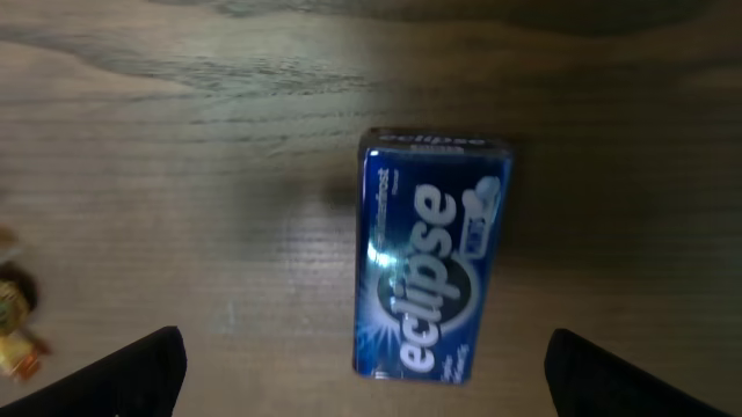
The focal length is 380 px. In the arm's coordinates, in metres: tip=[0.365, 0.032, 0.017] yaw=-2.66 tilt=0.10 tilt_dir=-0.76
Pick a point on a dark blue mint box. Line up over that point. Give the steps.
Dark blue mint box: at (434, 174)
Spot straight below the gripper: (371, 304)
Offset right in the picture ~ 0.015 m
Offset up in the picture ~ 0.040 m
Picture right, in the arm's axes = (cos(yaw), sin(yaw)) = (cos(-2.66), sin(-2.66)) = (-0.886, -0.463)
Picture up, in the arm's axes = (-sin(yaw), cos(yaw)) = (0.463, -0.886)
Move = offset right * picture right + offset up * picture up = 0.015 * (-0.886, -0.463) + 0.040 * (0.463, -0.886) = (0.005, -0.042) m
Goal = tip + move = (0.365, 0.032) + (0.005, -0.042) = (0.370, -0.010) m
Distance to move = sqrt(0.005**2 + (-0.042)**2) = 0.042 m
Lined up before the move (within 0.02 m)? 0.042 >= 0.02, so no
